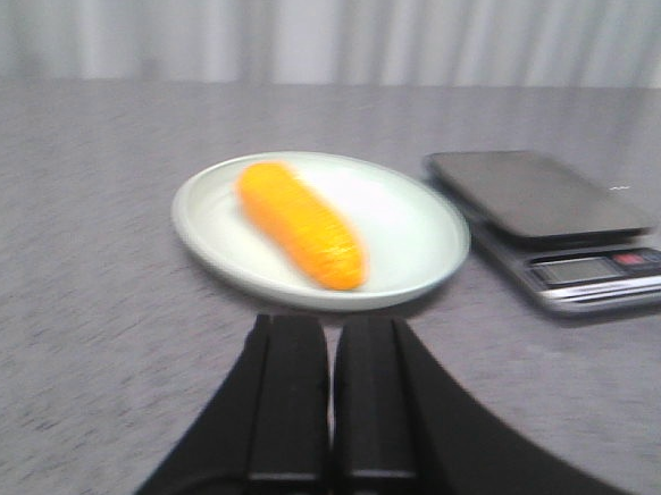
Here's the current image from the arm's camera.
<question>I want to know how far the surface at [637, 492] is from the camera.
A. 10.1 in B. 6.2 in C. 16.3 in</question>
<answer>A.</answer>
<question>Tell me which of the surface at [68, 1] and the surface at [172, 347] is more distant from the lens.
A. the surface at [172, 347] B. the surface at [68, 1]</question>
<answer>B.</answer>
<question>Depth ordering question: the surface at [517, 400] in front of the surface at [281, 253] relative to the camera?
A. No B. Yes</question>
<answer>B.</answer>
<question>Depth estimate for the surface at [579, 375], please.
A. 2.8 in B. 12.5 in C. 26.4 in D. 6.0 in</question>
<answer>B.</answer>
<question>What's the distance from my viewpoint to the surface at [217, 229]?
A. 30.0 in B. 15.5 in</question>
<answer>B.</answer>
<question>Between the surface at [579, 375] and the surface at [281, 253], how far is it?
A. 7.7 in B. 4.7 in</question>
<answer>A.</answer>
